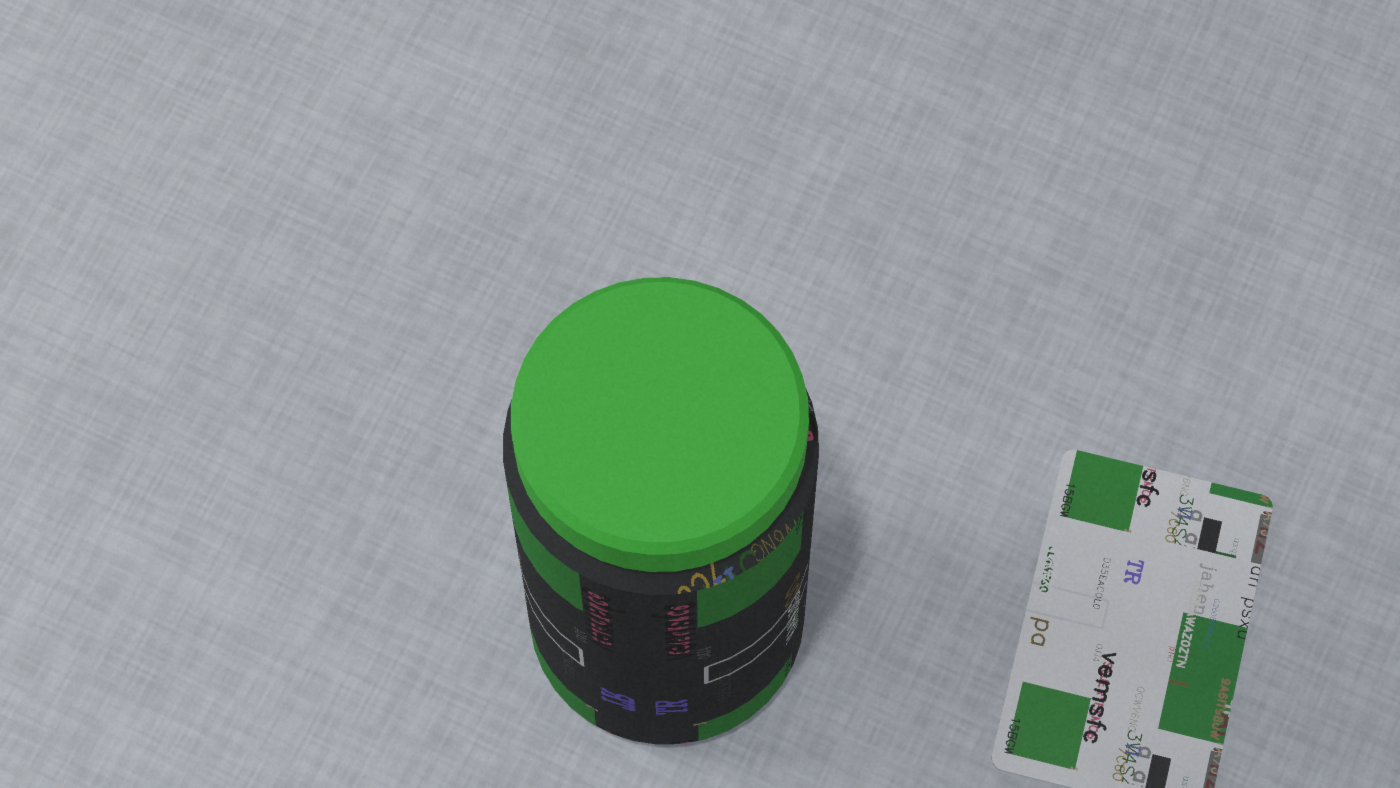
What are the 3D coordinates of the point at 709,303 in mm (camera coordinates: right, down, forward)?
(2, -19, 700)

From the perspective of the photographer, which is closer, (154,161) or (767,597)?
(767,597)

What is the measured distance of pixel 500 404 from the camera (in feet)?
2.767

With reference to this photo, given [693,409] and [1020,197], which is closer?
[693,409]

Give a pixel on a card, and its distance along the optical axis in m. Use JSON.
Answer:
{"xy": [1132, 628], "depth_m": 0.820}

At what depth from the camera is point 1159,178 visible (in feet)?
2.843

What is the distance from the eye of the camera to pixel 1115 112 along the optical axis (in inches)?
34.40

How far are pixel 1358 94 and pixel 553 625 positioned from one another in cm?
27.4

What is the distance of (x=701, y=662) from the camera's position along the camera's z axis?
745 millimetres

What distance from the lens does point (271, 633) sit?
821 millimetres

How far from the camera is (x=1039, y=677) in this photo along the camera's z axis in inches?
32.11

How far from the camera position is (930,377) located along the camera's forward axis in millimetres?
846

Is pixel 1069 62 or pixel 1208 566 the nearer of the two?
pixel 1208 566

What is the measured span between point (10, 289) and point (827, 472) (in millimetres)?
216

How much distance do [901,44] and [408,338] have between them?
0.153 meters

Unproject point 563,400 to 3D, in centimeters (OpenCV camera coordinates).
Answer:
(-2.8, 0.1, 69.1)

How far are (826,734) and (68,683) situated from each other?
187 mm

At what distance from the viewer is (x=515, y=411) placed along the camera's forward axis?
0.692 metres
